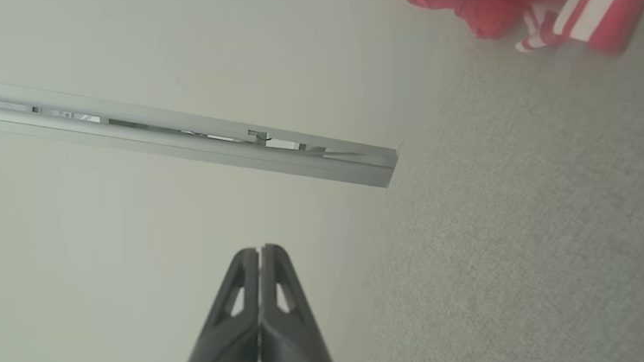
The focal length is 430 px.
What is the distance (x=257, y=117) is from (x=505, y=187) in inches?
20.47

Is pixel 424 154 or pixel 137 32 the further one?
pixel 137 32

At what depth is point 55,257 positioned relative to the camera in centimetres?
71.4

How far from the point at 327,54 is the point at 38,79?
1.469 ft

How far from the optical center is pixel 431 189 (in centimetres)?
31.9

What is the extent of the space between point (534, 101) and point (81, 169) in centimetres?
67.6

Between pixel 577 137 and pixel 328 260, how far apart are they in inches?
25.07

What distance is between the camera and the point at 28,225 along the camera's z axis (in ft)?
2.254

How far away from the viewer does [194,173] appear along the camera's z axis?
28.15 inches

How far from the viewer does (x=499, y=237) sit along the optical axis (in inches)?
9.09

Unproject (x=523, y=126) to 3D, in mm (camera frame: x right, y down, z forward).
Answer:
(100, -26, 234)

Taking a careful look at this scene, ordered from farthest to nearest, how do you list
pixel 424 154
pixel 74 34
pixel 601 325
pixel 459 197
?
pixel 74 34
pixel 424 154
pixel 459 197
pixel 601 325

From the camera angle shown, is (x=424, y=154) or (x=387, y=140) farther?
(x=387, y=140)

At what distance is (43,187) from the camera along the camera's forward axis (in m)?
0.672

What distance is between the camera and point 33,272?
28.18 inches

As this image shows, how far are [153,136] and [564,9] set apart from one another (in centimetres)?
61.1

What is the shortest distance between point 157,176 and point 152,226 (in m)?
0.096

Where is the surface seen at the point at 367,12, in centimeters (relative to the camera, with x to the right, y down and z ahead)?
(6.4, -24.9, 67.7)

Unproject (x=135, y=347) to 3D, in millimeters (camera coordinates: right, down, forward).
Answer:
(-381, 341, 802)

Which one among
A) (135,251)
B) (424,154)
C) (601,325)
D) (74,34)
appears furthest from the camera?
(135,251)

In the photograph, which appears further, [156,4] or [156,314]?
[156,314]

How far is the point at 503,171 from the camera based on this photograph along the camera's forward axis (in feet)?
0.793

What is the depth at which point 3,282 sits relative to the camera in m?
0.710
